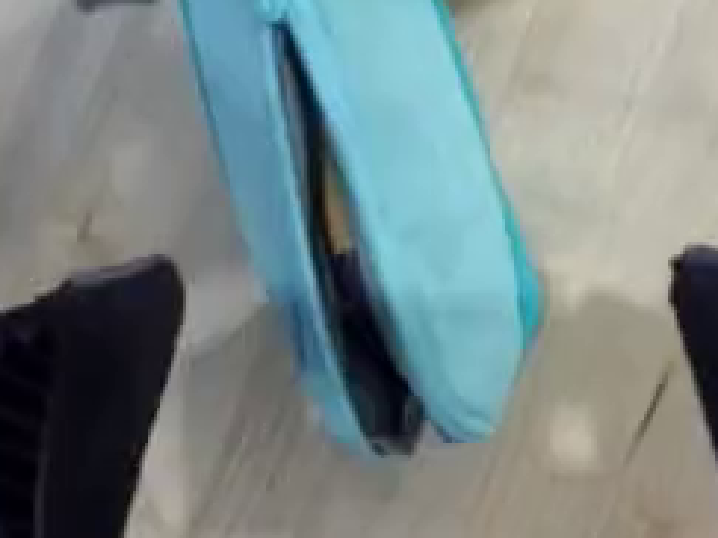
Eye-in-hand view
What's the z-distance of the spot at pixel (31,87) from the camera?
a. 27.2 inches
b. 15.4 inches

b.

Guess how far the spot at pixel (246,300) is from the lens.
a. 7.1 inches
b. 22.5 inches
c. 15.3 inches
d. 10.4 inches

c.

For the spot at pixel (453,521) and the spot at pixel (359,232), which is farther from the camera?
a. the spot at pixel (359,232)
b. the spot at pixel (453,521)

b.

